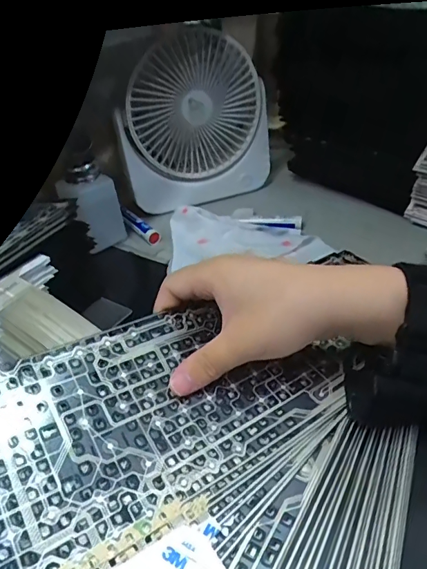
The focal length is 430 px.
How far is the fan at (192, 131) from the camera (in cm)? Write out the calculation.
Opposite edges: (192, 26), (192, 205)
True size ≈ 21.7 cm
Apparent size = 205 - 26 = 179 px
Depth = focal length × true size / apparent size = 430 × 21.7 / 179 = 52.1 cm
